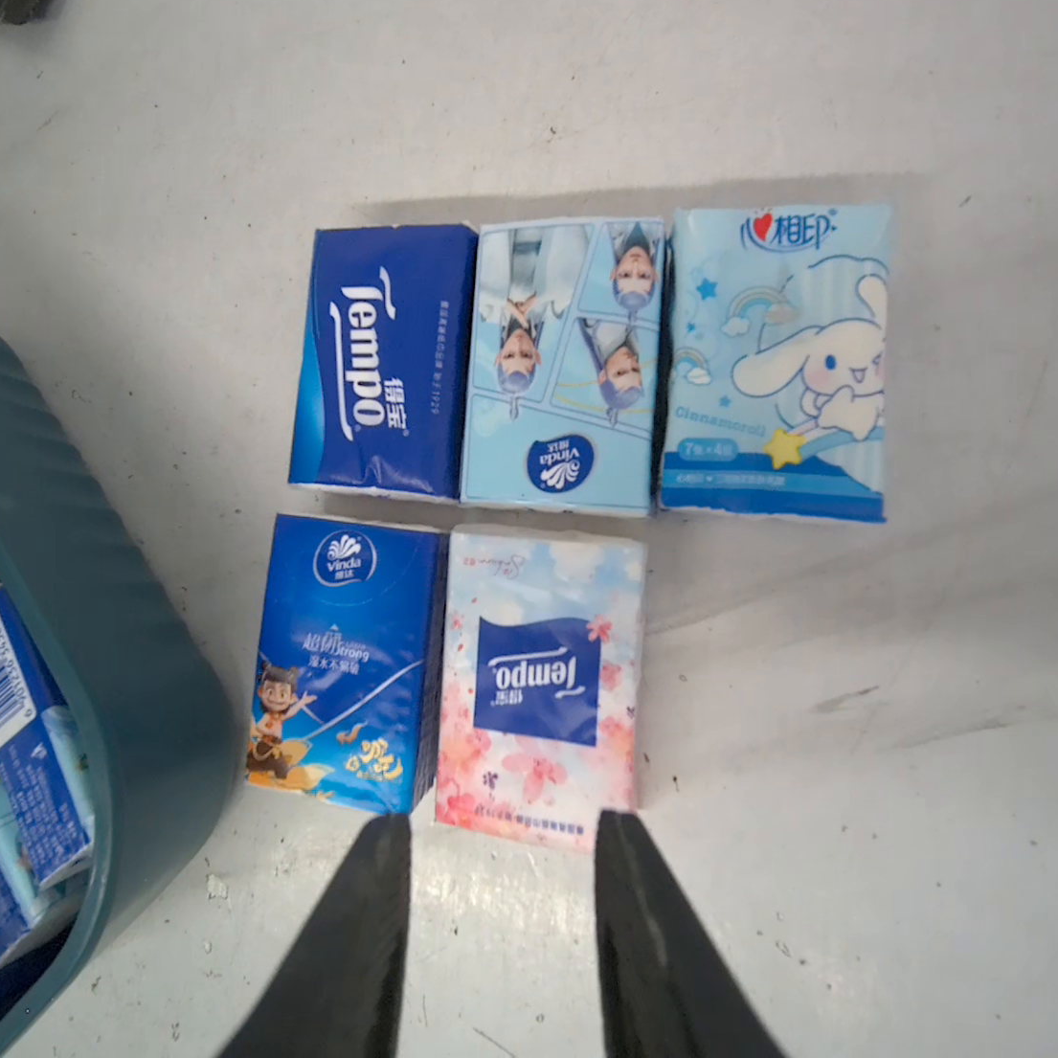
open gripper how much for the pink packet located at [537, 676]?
~5.1 centimetres.
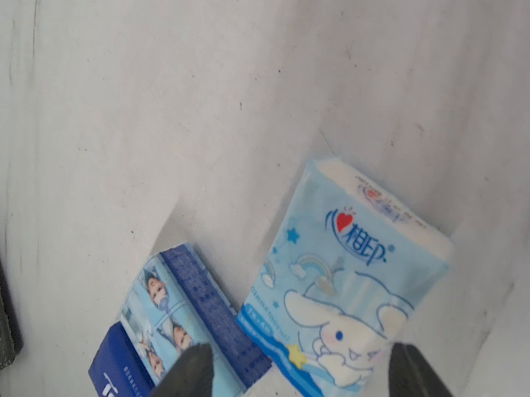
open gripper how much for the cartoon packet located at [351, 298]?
~4.9 centimetres.
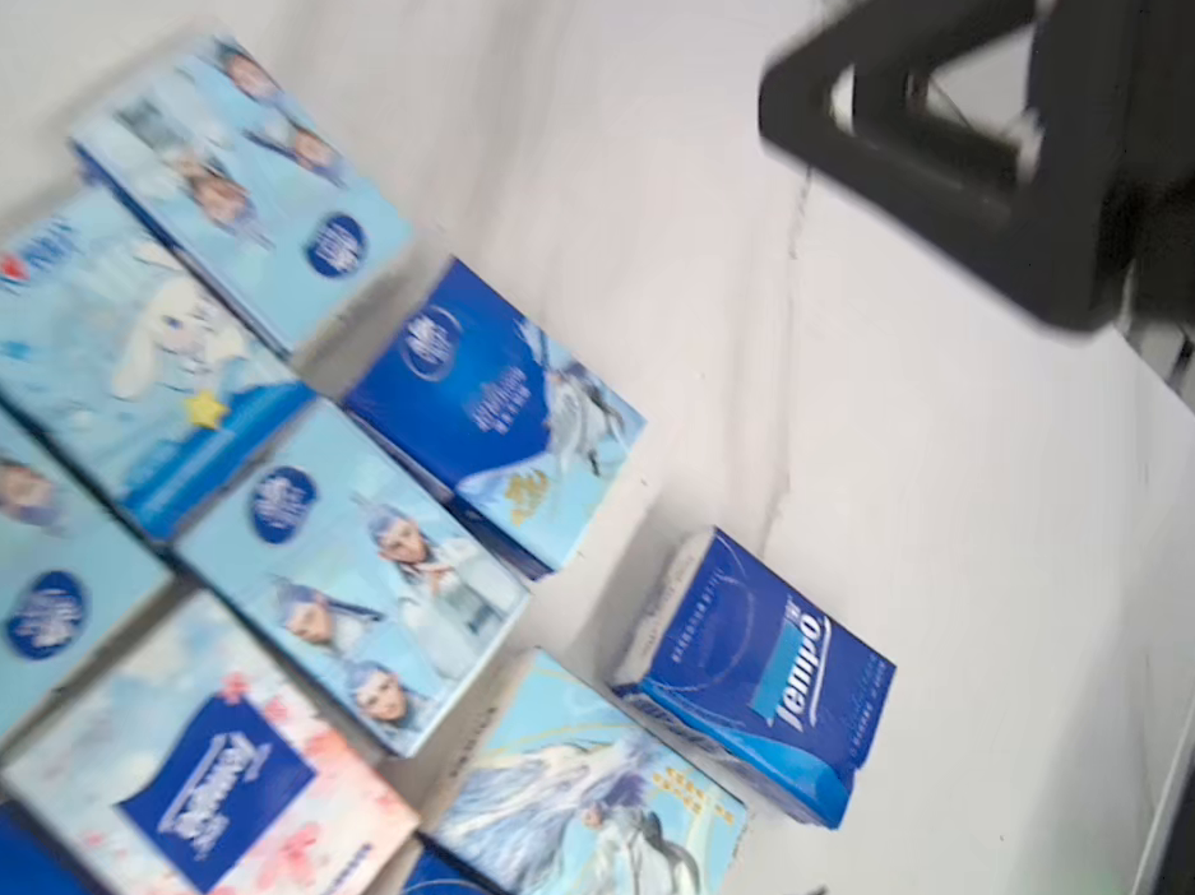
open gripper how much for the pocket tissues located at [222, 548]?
~4.7 centimetres.
